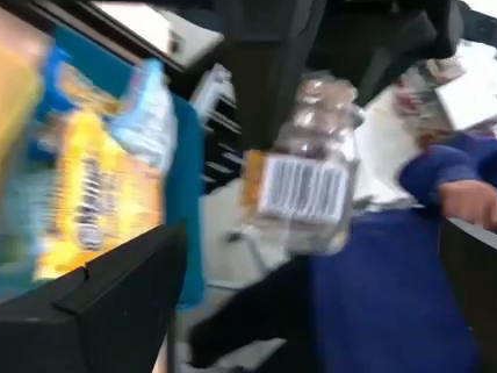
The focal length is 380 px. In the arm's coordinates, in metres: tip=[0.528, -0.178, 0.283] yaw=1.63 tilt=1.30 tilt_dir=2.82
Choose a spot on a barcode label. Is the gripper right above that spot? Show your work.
Barcode label: at (302, 187)
Going straight down, the gripper lands at: (283, 247)
Error right in the picture ≈ -0.005 m, after correcting for the viewing angle (in raw pixels, the point is right of the landing spot)
Error up in the picture ≈ 0.015 m
Picture right, in the arm's axes = (cos(yaw), sin(yaw)) = (cos(1.63), sin(1.63)) = (-0.059, 0.998)
Picture up, in the arm's axes = (-sin(yaw), cos(yaw)) = (-0.998, -0.059)
Move = error right × picture right + error up × picture up = -0.005 × (-0.059, 0.998) + 0.015 × (-0.998, -0.059) = (-0.015, -0.006) m
Target = tip + move = (0.528, -0.178) + (-0.015, -0.006) = (0.513, -0.184) m
Length of the move = √((-0.015)² + (-0.006)²) = 0.016 m
Lined up (within 0.02 m)? 0.016 < 0.02, so yes
